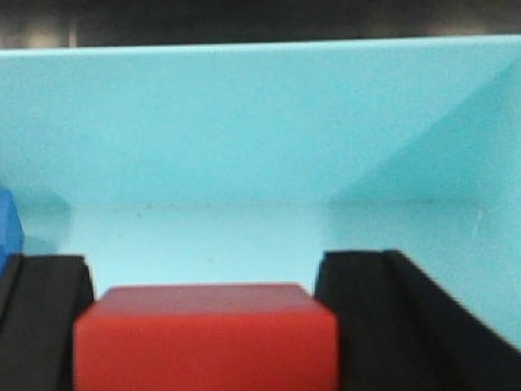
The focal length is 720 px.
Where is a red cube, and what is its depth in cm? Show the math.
Location: (205, 381)
Endpoints: (75, 382), (337, 382)
Size in pixels = 337 - 75 = 262 px
Physical size ≈ 3.2 cm
Depth = focal length * physical size / size in pixels = 720 * 3.2 / 262 = 8.8 cm
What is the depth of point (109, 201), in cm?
39.1
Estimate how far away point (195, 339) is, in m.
0.09
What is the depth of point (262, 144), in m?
0.37
